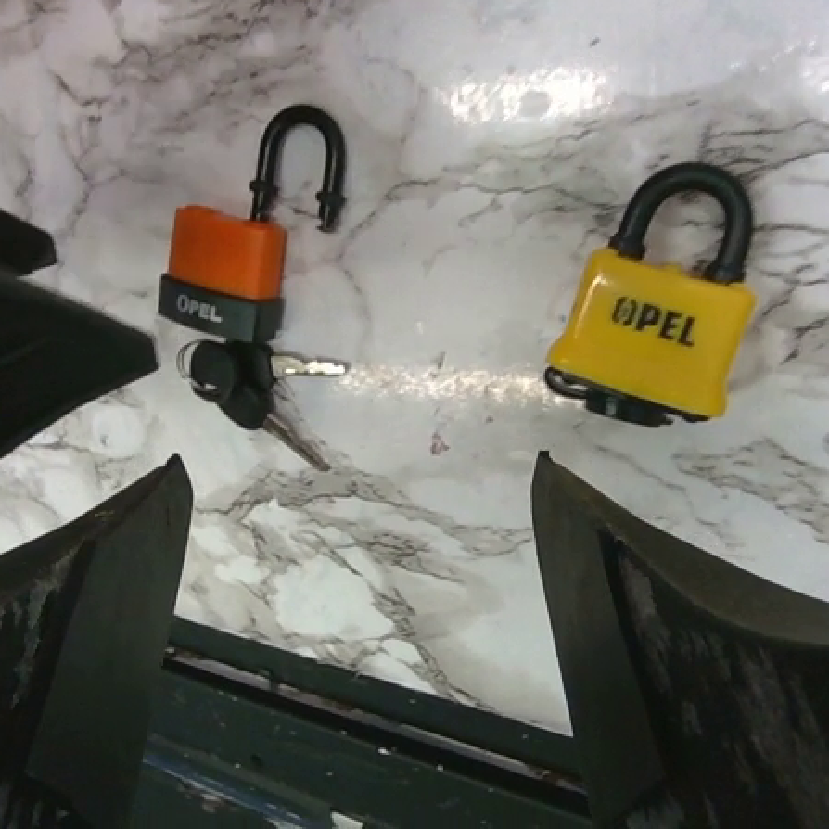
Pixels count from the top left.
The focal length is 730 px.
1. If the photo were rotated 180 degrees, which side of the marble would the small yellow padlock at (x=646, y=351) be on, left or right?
left
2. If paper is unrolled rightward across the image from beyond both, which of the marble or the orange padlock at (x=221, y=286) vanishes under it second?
the orange padlock
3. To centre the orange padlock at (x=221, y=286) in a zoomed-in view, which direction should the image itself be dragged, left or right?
right
